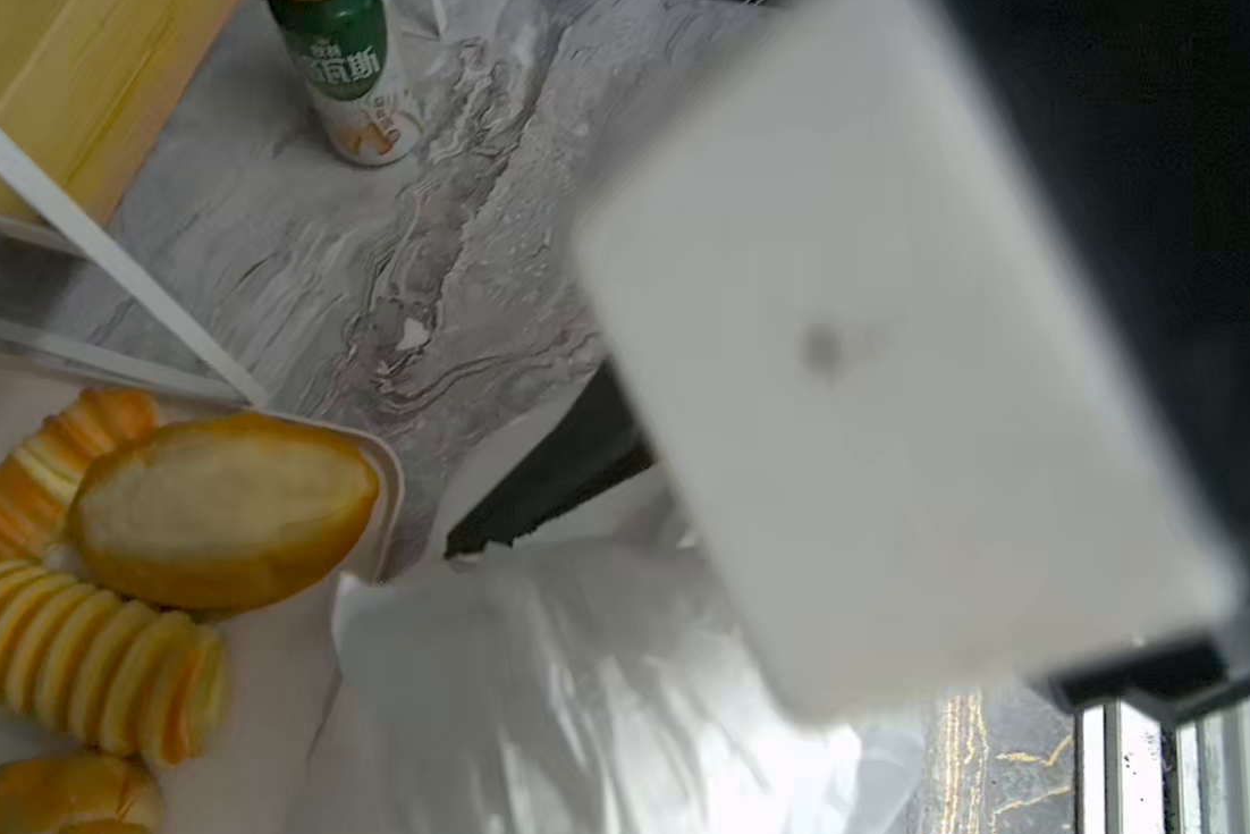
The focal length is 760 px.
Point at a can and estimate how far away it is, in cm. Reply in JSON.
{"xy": [327, 9], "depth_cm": 40.4}
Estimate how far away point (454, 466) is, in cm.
43.7
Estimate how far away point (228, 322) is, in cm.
46.6
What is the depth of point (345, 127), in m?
0.470
